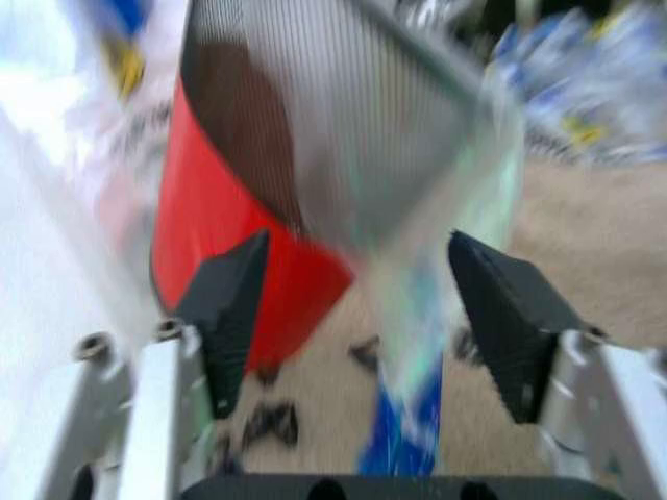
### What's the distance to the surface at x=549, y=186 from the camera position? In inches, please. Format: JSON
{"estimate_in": 27.7}

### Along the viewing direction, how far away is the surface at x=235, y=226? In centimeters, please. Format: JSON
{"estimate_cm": 21.1}

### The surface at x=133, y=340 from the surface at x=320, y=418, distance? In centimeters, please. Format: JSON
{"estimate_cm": 26.1}

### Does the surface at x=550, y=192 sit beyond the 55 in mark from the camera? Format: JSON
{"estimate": false}

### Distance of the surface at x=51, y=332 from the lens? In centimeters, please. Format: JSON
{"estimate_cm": 38.0}

